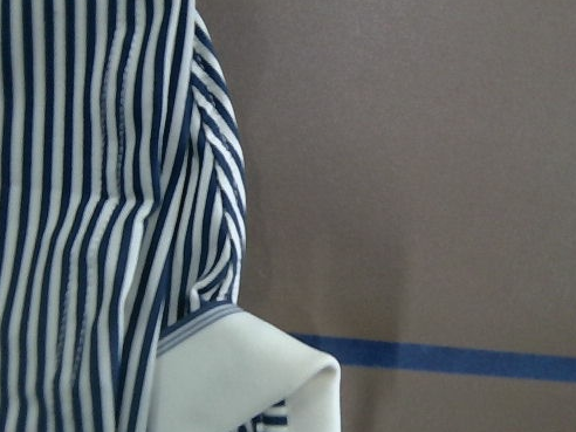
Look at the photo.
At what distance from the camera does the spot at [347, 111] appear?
189 mm
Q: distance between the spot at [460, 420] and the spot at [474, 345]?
27 mm
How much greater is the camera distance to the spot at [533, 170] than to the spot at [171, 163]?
28 mm
